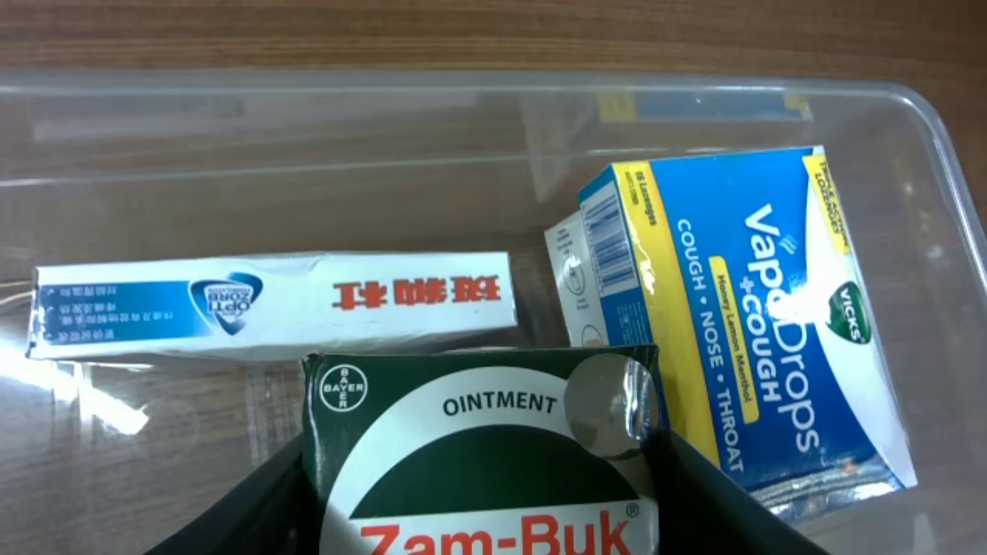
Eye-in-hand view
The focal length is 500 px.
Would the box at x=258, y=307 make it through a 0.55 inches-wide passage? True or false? False
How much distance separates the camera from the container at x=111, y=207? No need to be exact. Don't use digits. Seven inches
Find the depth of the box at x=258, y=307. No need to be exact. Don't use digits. Five inches
